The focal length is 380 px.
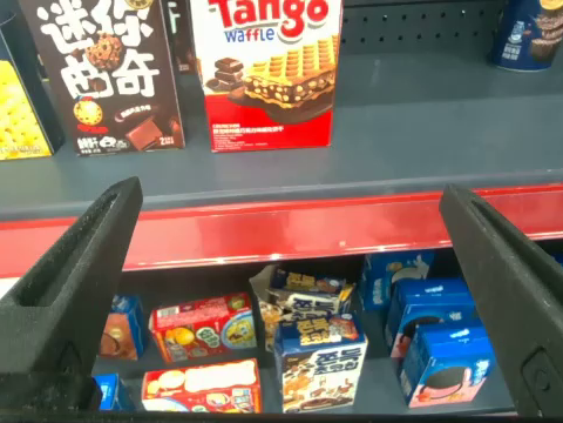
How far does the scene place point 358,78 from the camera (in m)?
0.447

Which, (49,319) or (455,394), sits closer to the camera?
(49,319)

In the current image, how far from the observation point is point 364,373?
0.605m

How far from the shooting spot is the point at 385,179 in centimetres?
28.8

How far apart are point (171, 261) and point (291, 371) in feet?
0.954

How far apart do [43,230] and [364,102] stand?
30.5cm

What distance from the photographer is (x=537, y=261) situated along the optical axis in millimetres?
92

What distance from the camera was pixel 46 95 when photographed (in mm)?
301

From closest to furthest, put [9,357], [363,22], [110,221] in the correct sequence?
[9,357] → [110,221] → [363,22]

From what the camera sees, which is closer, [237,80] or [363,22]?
[237,80]

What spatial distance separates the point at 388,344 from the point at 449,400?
0.362ft

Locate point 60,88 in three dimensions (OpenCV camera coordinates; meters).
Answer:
(-0.163, -0.090, 0.276)

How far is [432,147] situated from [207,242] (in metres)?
0.199

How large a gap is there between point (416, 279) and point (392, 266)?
0.138 ft

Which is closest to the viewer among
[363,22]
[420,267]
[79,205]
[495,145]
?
[79,205]

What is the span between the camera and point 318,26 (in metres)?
0.263

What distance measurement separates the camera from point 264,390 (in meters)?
0.558

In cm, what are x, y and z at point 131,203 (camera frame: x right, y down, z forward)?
(-4.6, -0.2, 11.6)

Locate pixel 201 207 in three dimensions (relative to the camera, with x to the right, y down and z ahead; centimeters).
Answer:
(-5.4, -0.3, 25.7)

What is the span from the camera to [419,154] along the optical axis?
0.316 meters

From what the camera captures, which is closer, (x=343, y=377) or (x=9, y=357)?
(x=9, y=357)

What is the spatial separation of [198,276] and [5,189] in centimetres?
36.5

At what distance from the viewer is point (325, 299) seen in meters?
0.526
